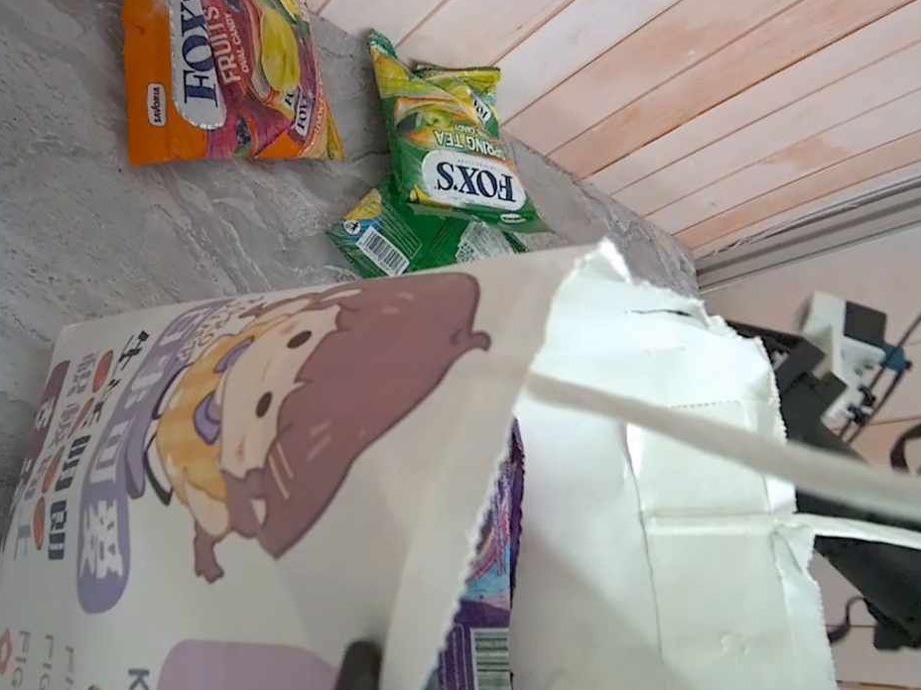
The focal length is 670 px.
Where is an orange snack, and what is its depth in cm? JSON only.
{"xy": [221, 60], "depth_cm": 39.4}
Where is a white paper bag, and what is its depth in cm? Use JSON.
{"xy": [234, 505], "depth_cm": 12.3}
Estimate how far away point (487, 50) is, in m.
0.553
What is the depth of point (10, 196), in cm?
32.9
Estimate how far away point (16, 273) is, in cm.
32.2
